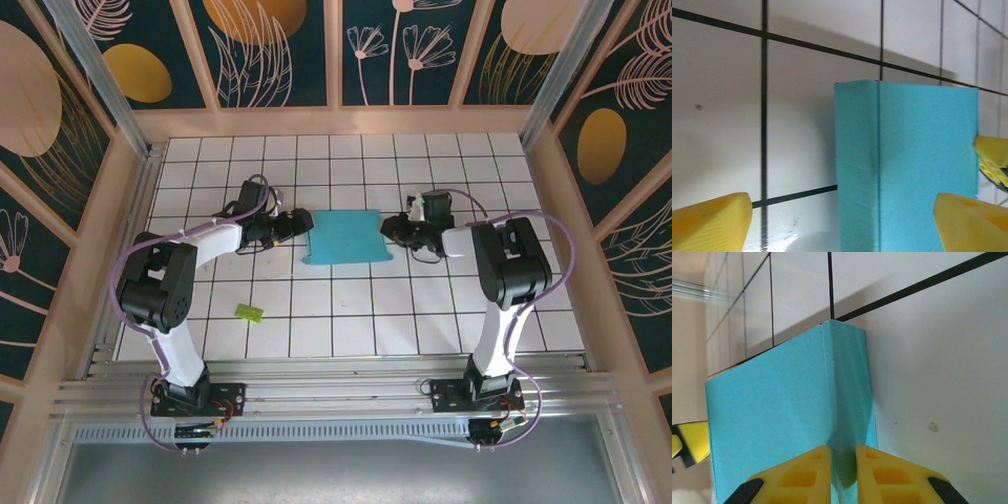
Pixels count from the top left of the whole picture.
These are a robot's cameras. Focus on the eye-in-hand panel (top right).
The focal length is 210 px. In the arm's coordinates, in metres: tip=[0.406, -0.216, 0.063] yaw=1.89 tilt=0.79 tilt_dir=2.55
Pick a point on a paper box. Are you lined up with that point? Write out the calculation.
Paper box: pixel (918, 168)
Going straight down, the gripper lands at: (791, 179)
Gap right in the picture: about 0.075 m
Gap up in the picture: about 0.005 m
Picture right, in the arm's axes = (cos(yaw), sin(yaw)) = (cos(1.89), sin(1.89)) = (-0.314, 0.949)
Picture up, in the arm's axes = (-sin(yaw), cos(yaw)) = (-0.949, -0.314)
Move = gap right * picture right + gap up * picture up = 0.075 * (-0.314, 0.949) + 0.005 * (-0.949, -0.314) = (-0.028, 0.070) m
New position = tip + move = (0.406, -0.216) + (-0.028, 0.070) = (0.378, -0.146) m
Distance to move = sqrt((-0.028)^2 + 0.070^2) = 0.075 m
Lined up (within 0.02 m)? 0.075 >= 0.02, so no
